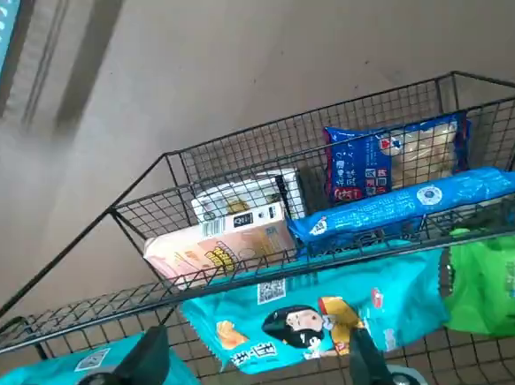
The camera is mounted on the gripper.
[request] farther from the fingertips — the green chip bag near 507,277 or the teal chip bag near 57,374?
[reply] The teal chip bag
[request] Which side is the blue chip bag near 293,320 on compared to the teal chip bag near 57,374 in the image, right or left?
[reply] Right
